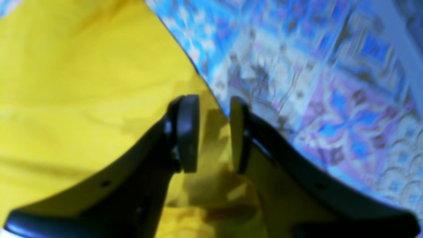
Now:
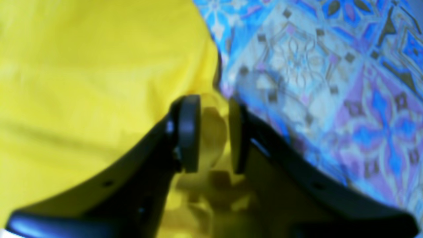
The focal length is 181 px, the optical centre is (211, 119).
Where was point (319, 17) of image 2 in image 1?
[280, 36]
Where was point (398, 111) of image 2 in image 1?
[357, 105]
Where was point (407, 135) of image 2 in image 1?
[368, 124]
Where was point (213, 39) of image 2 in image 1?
[192, 63]
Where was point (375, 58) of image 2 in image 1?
[332, 64]
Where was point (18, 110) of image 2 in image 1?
[18, 146]
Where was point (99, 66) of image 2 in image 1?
[91, 97]
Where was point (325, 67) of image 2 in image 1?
[290, 75]
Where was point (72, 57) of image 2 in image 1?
[65, 92]
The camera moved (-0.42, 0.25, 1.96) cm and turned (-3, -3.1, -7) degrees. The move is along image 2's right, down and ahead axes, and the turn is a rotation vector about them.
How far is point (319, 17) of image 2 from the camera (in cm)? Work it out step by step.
In image 1: (280, 36)
Lens distortion: small
Without the rotation = (280, 36) rotated by (3, 3.1, 7) degrees = (304, 32)
Shift in x = 304 - 319 = -15 px
Pixels from centre = 304 - 211 = 93 px
Depth = (focal length · move right - pixels from centre · move ahead) / shift = (181 · (-0.42) - 93 · 1.96) / (-15) = (-76.02 - 182.28) / (-15) = -258.3 / (-15) = 17.2 cm
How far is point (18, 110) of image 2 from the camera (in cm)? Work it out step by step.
In image 1: (18, 146)
Lens distortion: small
Without the rotation = (18, 146) rotated by (3, 3.1, 7) degrees = (37, 113)
Shift in x = 37 - 18 = 19 px
Pixels from centre = 37 - 211 = -174 px
Depth = (focal length · move right - pixels from centre · move ahead) / shift = (181 · (-0.42) - (-174) · 1.96) / 19 = (-76.02 - (-341.04)) / 19 = 265.02 / 19 = 13.9 cm
